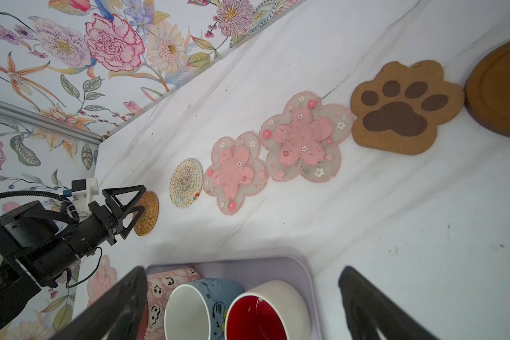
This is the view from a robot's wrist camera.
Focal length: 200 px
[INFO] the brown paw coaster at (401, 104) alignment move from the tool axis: 216 millimeters right and 39 millimeters up
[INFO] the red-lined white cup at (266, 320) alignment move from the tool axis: 39 millimeters right and 224 millimeters down
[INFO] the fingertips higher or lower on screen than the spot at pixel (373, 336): higher
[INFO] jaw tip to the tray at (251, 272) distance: 248 millimeters
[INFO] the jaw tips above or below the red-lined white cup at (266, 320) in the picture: above
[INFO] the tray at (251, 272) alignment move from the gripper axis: 20 millimeters right and 198 millimeters down
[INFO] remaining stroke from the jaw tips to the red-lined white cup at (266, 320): 95 millimeters
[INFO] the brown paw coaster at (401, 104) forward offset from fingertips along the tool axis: 203 millimeters
